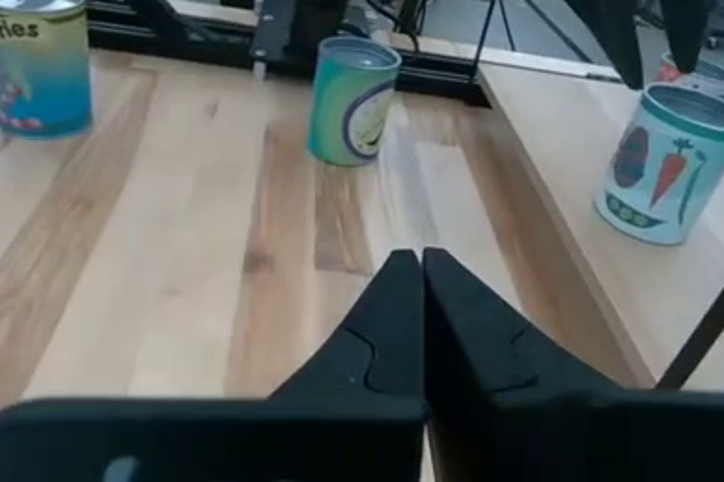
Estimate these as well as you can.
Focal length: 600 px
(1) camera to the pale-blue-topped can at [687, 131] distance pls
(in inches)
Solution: 13.6 inches
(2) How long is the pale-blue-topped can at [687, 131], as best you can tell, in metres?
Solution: 0.100 metres
